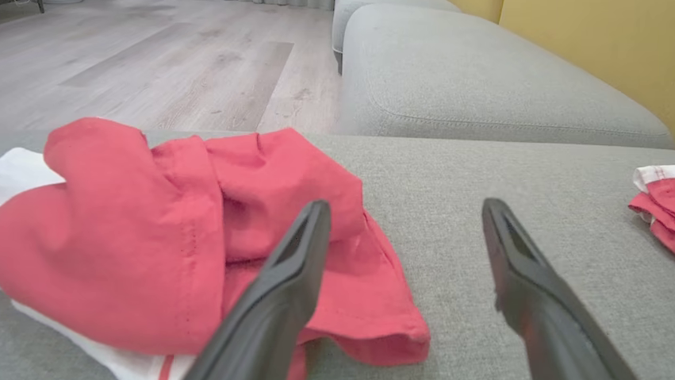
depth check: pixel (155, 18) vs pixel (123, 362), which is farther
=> Pixel (155, 18)
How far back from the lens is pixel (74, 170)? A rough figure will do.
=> 19 cm
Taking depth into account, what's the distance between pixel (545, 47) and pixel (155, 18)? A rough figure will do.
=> 226 cm
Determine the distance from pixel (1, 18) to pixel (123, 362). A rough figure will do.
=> 280 cm
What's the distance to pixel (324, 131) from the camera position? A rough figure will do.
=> 127 cm
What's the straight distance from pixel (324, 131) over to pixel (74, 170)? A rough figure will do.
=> 109 cm
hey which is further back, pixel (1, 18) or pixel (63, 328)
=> Pixel (1, 18)
